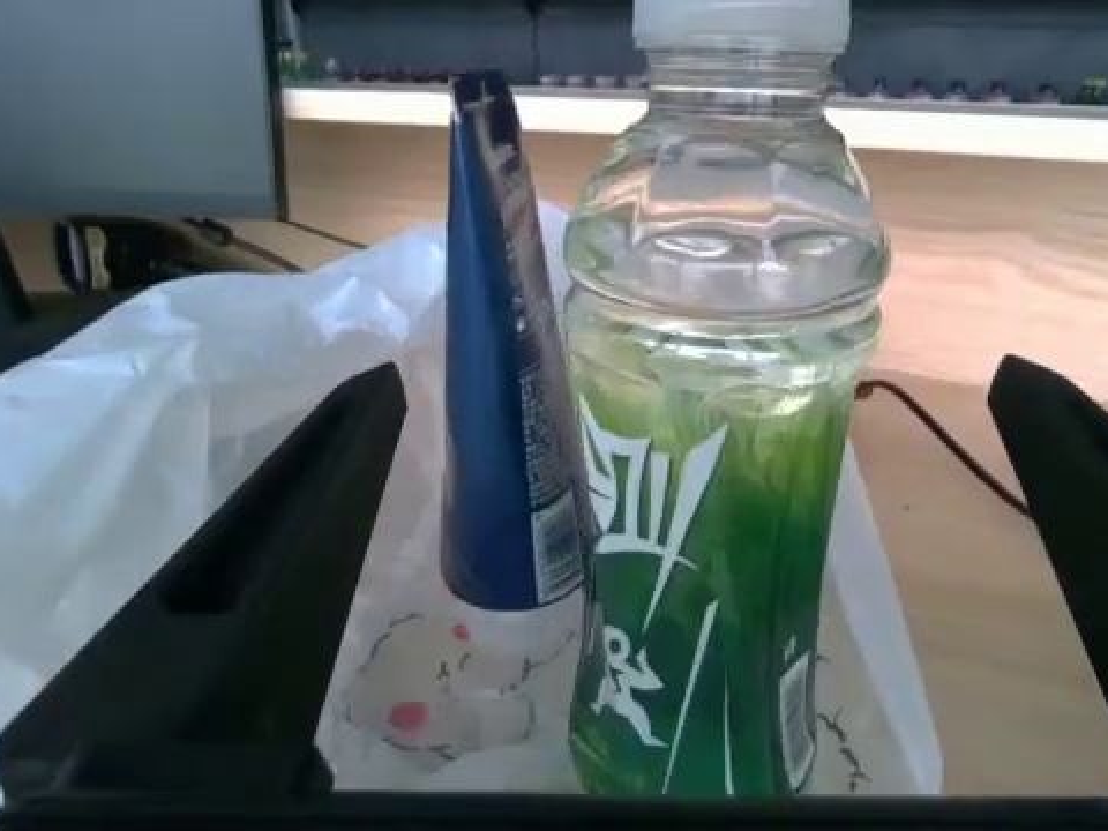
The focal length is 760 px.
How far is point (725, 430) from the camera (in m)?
0.153
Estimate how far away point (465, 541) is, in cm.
25.8
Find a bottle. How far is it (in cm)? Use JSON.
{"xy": [725, 238], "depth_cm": 14.4}
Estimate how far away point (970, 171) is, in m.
0.465
